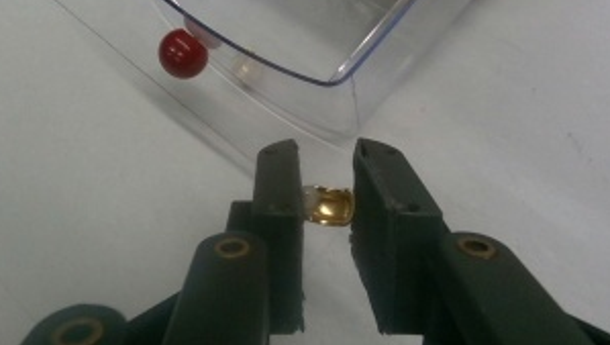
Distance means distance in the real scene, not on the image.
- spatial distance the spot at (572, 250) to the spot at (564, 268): 0.8 centimeters
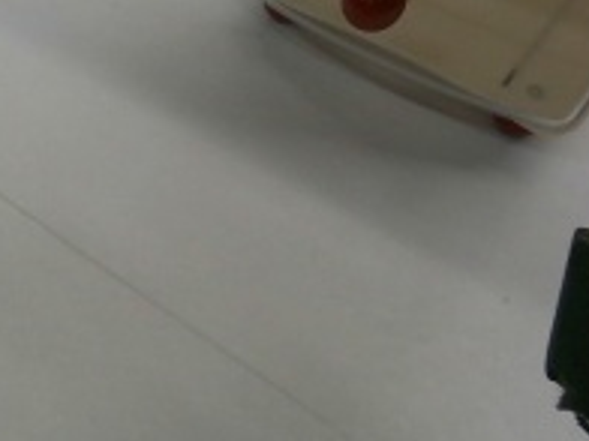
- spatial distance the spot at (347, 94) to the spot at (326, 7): 3.1 centimeters
